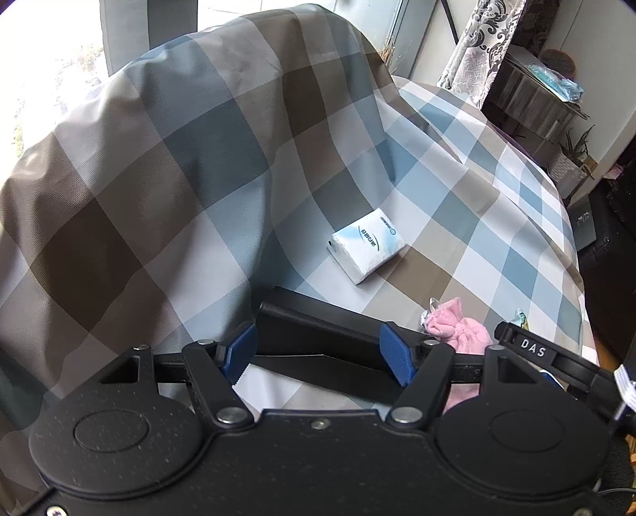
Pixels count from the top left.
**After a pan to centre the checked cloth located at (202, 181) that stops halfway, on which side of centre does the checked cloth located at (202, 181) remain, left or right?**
left

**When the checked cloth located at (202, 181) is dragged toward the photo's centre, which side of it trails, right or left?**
left

